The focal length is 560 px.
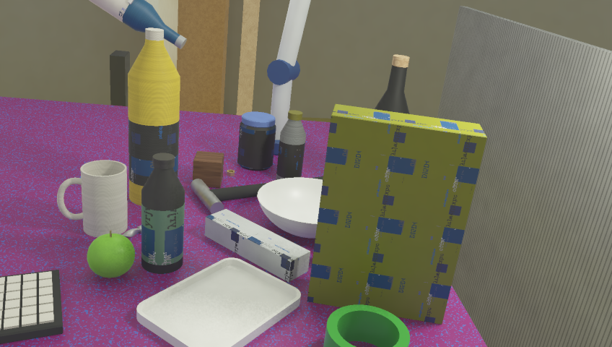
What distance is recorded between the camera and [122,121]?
56.71 inches

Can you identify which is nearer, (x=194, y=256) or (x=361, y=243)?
(x=361, y=243)

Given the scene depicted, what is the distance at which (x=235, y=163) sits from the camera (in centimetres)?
126.1

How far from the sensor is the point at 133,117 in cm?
96.2

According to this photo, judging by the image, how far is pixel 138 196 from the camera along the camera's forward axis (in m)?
1.011

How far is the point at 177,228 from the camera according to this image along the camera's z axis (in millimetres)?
807

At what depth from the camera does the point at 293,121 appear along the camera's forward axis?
1139 mm

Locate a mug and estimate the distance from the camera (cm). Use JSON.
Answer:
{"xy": [99, 197], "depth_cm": 87.2}

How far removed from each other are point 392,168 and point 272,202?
1.218ft

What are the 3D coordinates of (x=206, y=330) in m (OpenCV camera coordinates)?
(-0.127, 0.199, 0.712)

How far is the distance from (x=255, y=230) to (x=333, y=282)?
179mm

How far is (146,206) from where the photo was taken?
787 mm

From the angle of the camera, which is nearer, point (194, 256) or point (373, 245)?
point (373, 245)

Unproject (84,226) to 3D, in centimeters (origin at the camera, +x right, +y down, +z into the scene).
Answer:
(-35.9, 8.6, 90.4)

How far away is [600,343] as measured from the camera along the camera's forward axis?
88.1cm

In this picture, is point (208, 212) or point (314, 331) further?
point (208, 212)

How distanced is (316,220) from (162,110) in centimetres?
33.7

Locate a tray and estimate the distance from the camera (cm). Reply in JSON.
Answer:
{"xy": [219, 306], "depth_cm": 76.1}

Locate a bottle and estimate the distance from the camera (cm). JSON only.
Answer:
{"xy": [140, 17], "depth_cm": 135.7}

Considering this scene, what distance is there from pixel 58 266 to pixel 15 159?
1.454 ft
